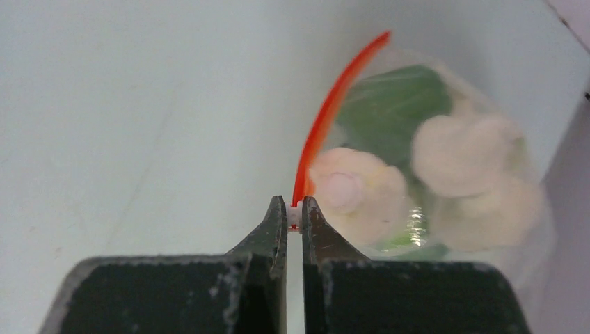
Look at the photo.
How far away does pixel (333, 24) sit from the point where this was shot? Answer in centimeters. 30.4 cm
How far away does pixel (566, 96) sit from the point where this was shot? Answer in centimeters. 42.1 cm
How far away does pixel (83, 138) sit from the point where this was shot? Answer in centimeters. 24.1 cm
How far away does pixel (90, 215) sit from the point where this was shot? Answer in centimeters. 24.5 cm
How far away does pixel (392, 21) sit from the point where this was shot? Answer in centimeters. 32.5 cm
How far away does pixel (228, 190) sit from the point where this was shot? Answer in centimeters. 27.9 cm
